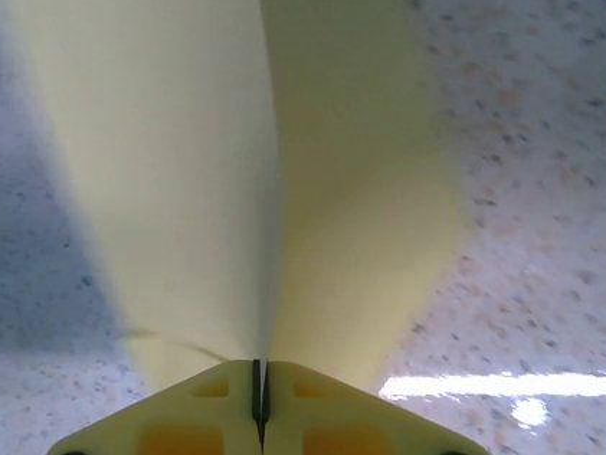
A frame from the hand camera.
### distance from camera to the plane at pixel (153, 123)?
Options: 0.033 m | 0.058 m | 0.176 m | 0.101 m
0.176 m

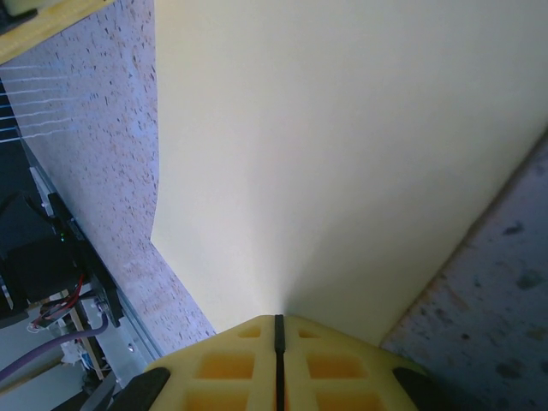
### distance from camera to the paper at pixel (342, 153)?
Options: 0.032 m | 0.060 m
0.060 m

